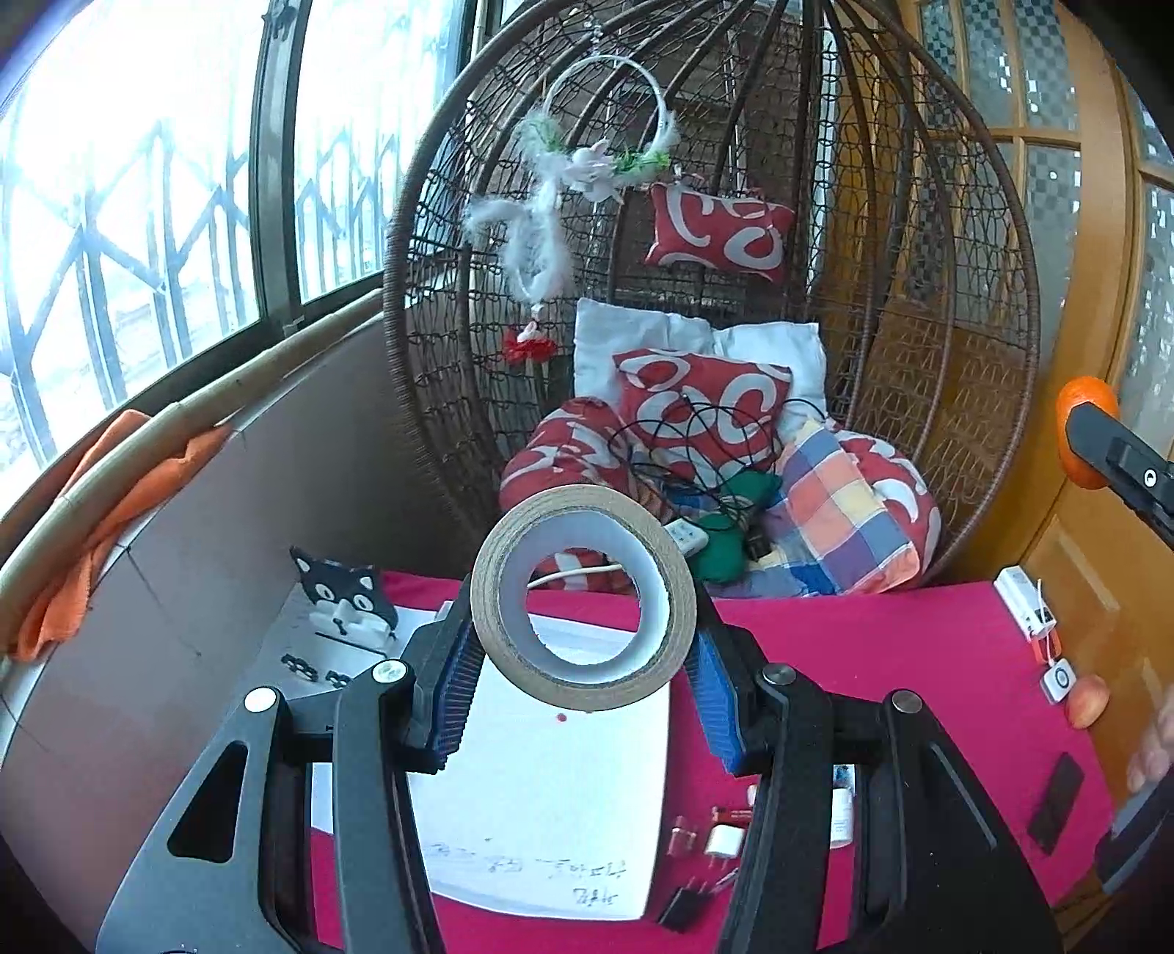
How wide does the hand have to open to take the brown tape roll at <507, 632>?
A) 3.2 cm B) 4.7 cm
B
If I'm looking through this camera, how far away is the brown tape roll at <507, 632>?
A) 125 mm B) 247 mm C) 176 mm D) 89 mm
D
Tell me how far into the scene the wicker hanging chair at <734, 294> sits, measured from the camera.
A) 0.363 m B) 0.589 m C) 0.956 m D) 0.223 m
C
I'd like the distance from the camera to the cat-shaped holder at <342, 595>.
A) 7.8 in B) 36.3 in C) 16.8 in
C
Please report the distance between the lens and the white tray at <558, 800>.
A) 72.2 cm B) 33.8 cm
B
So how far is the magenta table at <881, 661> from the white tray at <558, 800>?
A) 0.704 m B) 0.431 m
B
